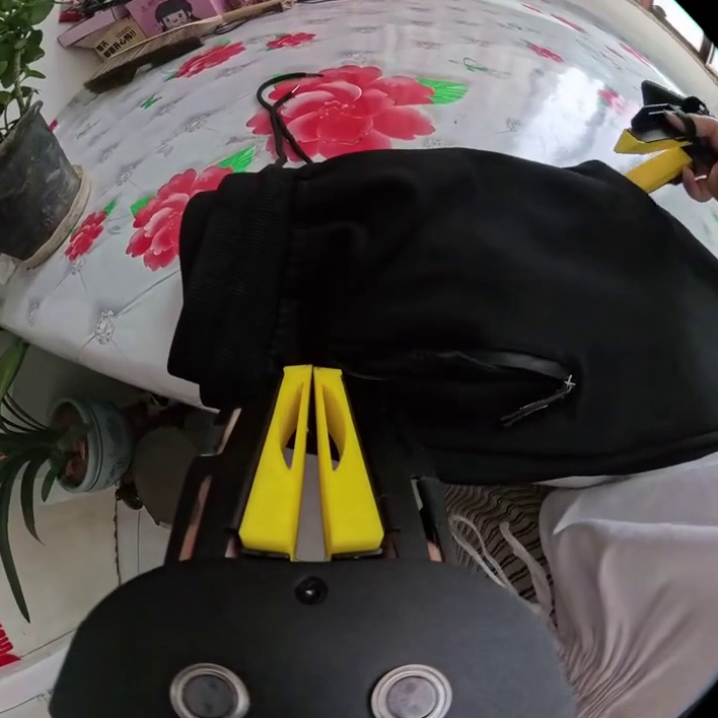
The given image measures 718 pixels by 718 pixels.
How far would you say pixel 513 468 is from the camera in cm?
16.2

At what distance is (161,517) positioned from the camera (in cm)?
64.9

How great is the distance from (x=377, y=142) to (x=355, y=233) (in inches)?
7.02

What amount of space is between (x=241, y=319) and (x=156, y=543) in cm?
158.4

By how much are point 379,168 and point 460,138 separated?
0.587 feet

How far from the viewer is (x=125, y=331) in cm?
21.9

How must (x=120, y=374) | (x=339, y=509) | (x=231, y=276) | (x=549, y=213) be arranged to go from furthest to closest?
(x=120, y=374) → (x=549, y=213) → (x=231, y=276) → (x=339, y=509)

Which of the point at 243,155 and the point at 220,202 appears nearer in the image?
the point at 220,202

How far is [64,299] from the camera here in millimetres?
232

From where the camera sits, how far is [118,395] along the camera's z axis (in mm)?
766

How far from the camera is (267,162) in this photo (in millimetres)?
252

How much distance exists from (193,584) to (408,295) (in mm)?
158

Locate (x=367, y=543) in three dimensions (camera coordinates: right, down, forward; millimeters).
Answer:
(3, 44, 60)

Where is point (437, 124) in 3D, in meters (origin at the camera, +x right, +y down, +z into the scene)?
(0.097, -0.260, 0.253)

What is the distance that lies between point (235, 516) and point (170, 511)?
884 mm

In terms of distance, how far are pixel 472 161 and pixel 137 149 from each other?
18.38 inches

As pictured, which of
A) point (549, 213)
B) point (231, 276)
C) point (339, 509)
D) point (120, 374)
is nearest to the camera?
point (339, 509)

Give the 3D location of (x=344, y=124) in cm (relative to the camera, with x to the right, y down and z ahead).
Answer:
(-0.7, -26.1, 25.6)

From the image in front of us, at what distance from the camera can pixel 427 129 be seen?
25.1 cm

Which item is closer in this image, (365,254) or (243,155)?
(365,254)

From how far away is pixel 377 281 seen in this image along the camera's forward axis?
0.16 metres

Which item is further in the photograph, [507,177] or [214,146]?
[214,146]

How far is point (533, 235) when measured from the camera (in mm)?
178
